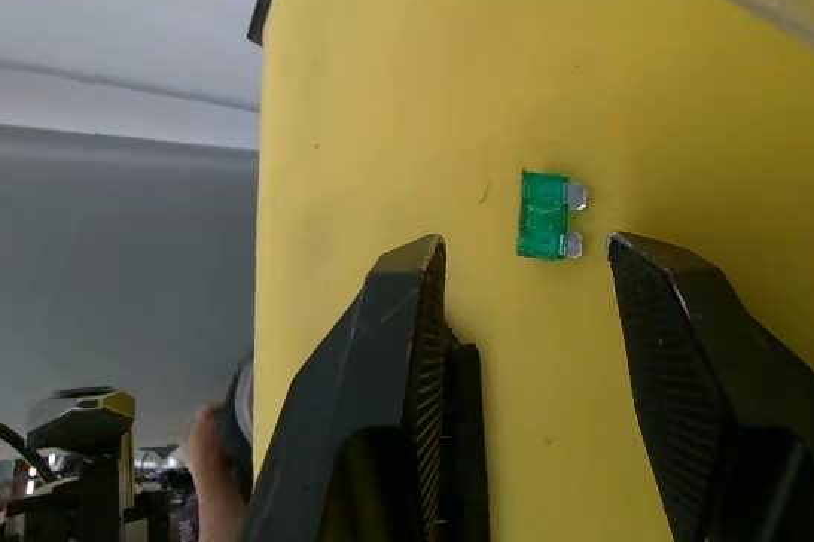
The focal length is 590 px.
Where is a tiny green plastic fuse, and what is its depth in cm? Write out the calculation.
Location: (546, 216)
Edge pixels: (549, 260), (555, 172)
Apparent span = sqrt((555 - 549)^2 + (260 - 172)^2) = 88 px
Real span: about 1.7 cm
Distance from the camera = focal length * real span / apparent span = 590 * 1.7 / 88 = 11.4 cm
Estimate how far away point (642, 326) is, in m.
0.085
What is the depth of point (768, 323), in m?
0.075
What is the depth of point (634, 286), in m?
0.088
